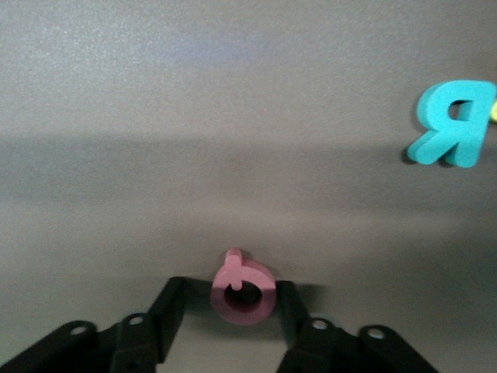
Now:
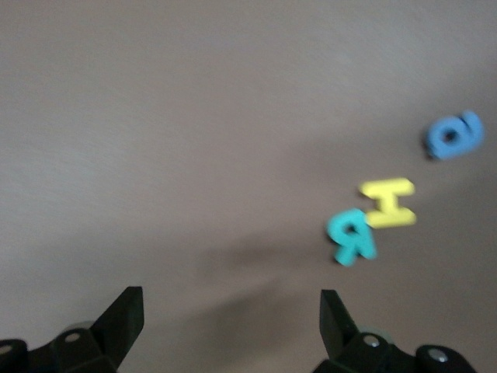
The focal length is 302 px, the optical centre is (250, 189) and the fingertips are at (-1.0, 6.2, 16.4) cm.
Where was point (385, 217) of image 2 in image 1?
out of view
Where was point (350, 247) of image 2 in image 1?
[446, 136]
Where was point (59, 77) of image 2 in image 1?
out of view
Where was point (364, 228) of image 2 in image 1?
[484, 116]
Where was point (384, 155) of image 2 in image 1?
out of view
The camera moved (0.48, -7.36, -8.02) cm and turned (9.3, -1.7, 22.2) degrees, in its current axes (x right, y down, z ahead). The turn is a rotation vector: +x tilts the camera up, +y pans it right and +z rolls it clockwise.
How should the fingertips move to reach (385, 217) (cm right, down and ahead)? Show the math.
Same point in image 1: out of view, so can't triangulate
Depth by eye ≈ 19.9 cm
Right of the camera = (x − centre x) × depth / focal length = (385 − 250) × 19.9 / 302 = 8.9 cm
Down from the camera = (y − centre y) × depth / focal length = (217 − 189) × 19.9 / 302 = 1.8 cm
From the fingertips = (right, down, depth) − fingertips = (8.9, 1.8, 19.9) − (-1.0, 6.2, 16.4) = (9.9, -4.4, 3.5) cm
Would the fingertips close on that exact spot? no
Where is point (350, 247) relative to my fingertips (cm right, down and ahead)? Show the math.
Same point in image 1: (446, 136)
Lens distortion: small
Corrected for the turn = (446, 136) rotated by (-9.3, 1.7, -22.2) degrees = (427, 114)
Disparity in y = 114 − 247 = -133 px
Pixels from centre = 114 − 189 = -75 px
Depth = (focal length × move down − pixels from centre × move ahead) / disparity = (302 × (-7.36) − (-75) × (-8.02)) / (-133) = (-2222.72 − 601.5) / (-133) = -2824.22 / (-133) = 21.2 cm
Right of the camera = (x − centre x) × depth / focal length = (350 − 250) × 21.2 / 302 = 7.0 cm
Down from the camera = (y − centre y) × depth / focal length = (247 − 189) × 21.2 / 302 = 4.1 cm
From the fingertips = (right, down, depth) − fingertips = (7.0, 4.1, 21.2) − (-1.0, 6.2, 16.4) = (8.0, -2.1, 4.8) cm
Would the fingertips close on that exact spot? no
